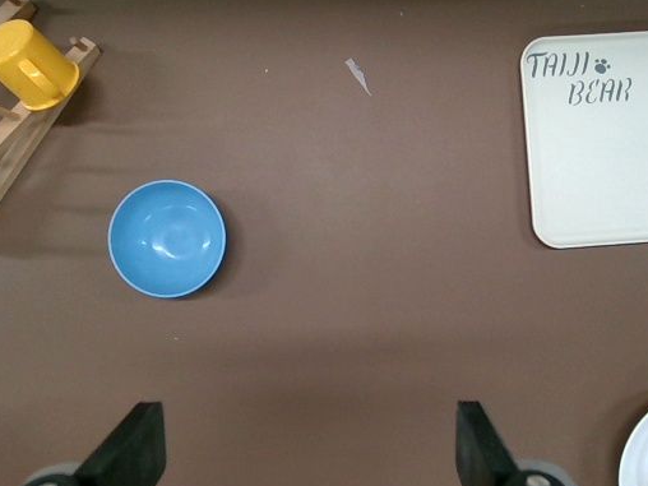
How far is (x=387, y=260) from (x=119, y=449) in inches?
19.87

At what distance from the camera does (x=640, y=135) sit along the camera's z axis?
59.8 centimetres

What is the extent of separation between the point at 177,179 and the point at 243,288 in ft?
0.521

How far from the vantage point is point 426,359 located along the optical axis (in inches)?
24.10

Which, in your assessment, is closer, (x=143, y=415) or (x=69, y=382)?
(x=143, y=415)

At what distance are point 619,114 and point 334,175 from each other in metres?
0.367

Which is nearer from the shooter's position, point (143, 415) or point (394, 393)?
point (143, 415)

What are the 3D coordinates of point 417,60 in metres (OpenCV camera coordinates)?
(0.118, -0.230, 0.608)

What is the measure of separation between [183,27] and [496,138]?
1.372 feet

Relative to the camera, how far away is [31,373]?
62.9cm

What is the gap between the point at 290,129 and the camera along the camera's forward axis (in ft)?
2.015

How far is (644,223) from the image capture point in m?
0.600

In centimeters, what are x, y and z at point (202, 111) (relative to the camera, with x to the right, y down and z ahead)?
(-15.2, -16.5, 61.7)

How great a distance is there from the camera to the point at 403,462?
0.614 m

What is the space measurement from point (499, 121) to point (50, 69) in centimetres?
51.9

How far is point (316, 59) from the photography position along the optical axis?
2.007ft

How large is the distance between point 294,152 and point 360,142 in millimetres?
84

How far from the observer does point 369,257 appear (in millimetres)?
613

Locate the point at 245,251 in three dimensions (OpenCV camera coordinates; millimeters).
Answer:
(-97, 10, 618)

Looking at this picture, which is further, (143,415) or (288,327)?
(288,327)

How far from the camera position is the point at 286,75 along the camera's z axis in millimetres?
613
